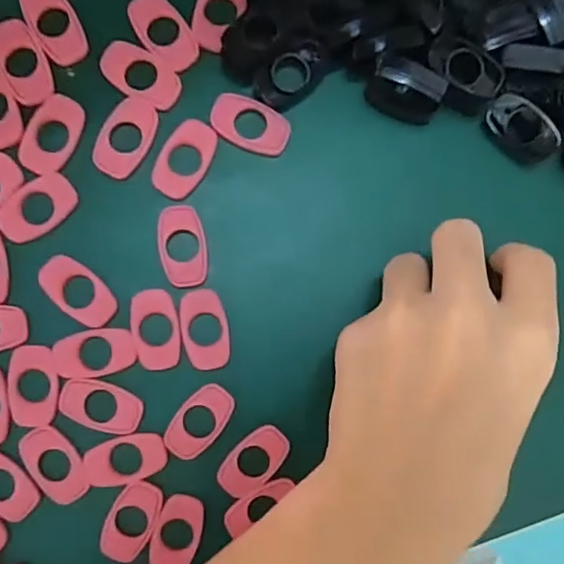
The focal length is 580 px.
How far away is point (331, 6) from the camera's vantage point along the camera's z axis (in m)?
0.244

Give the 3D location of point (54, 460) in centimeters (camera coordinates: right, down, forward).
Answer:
(-9.1, 7.2, 22.7)

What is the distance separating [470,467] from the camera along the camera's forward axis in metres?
0.167

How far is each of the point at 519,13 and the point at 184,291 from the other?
0.176m

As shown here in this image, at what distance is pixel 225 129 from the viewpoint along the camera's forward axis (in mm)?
243

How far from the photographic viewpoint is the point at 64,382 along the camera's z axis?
23.0 centimetres

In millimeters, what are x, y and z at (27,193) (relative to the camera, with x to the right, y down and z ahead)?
(-101, -34, 237)

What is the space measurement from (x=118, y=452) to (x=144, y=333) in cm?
4.9

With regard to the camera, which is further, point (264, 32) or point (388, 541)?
point (264, 32)

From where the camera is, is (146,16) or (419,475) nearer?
(419,475)

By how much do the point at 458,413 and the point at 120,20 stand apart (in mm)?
199

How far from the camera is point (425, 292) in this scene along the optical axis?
0.193 meters

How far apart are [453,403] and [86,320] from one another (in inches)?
5.71

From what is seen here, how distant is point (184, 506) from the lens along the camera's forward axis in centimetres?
22.9

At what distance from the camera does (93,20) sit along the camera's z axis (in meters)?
0.244

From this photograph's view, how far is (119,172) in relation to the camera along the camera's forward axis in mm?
239

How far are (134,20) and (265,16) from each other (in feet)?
0.173

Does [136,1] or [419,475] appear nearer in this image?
[419,475]

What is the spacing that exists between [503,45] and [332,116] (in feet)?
0.242

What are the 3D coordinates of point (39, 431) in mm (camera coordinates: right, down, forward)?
(-96, 60, 225)

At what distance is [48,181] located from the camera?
23.7 cm
